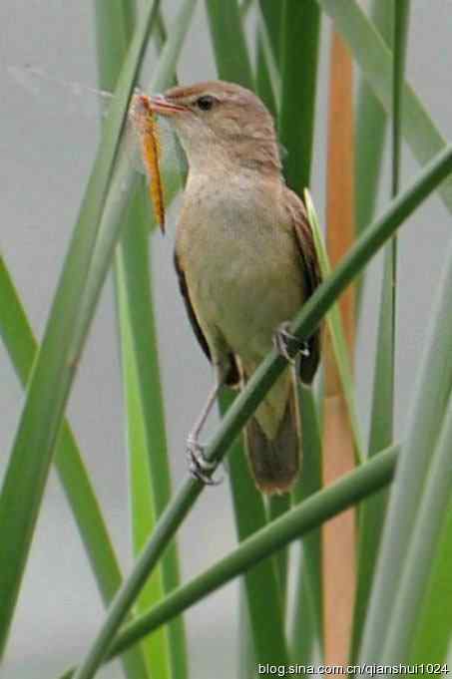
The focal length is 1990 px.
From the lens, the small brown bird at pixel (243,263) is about 78.6 cm away.
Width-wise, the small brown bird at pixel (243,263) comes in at 5.5 cm.
